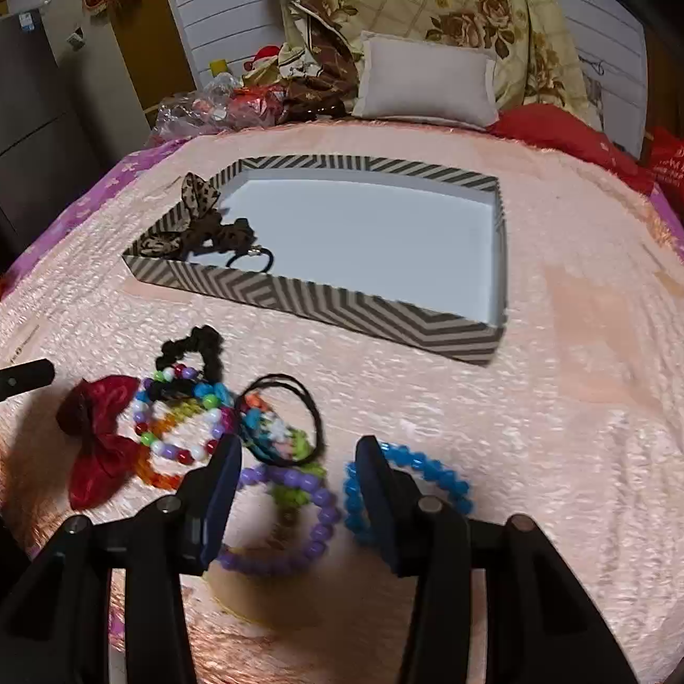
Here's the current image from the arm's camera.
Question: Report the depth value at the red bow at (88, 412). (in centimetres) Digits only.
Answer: 19.5

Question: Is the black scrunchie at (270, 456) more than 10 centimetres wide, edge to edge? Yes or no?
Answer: No.

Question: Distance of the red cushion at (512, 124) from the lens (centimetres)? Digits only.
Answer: 44.7

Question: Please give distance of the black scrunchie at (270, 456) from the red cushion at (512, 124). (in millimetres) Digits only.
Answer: 814

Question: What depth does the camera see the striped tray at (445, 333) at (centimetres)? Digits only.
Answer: 16.8

